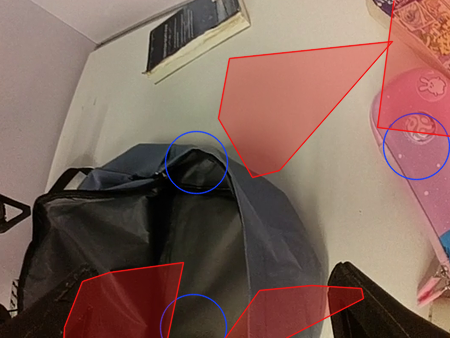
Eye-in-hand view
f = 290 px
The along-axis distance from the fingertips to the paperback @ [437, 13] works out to 22 cm.
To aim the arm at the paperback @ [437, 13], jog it 25 cm to the right and 10 cm up.
